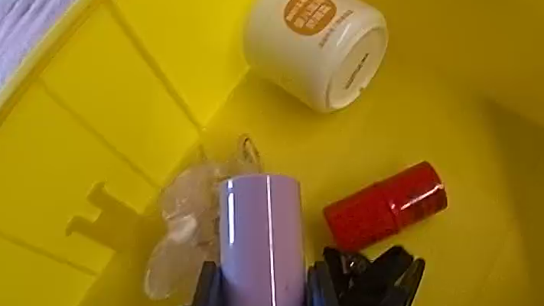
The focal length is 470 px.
### hey, quick one: if someone slid the cream jar over to the lilac tube, would it be getting closer to the camera or farther from it?
Closer

### Against the lilac tube, is the black clip positioned right or left in this shot?
Right

### Toward which side of the frame must the lilac tube be moved to get to the red bottle? Say left or right.
Right

